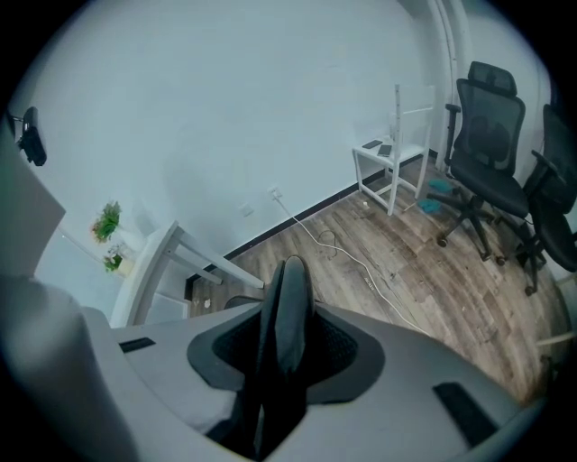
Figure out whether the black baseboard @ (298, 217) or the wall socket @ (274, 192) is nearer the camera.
Of the wall socket @ (274, 192) and the black baseboard @ (298, 217), the shallower in depth is the wall socket.

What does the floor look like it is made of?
Wood or wood-look planks

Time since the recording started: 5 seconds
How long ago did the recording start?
The recording started 5 seconds ago.

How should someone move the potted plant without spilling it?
Keep it upright and hold the pot

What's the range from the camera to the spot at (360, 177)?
Seen from the camera, the spot at (360, 177) lies at a depth of 1.068 m.

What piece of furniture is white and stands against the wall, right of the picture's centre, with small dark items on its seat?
Chair

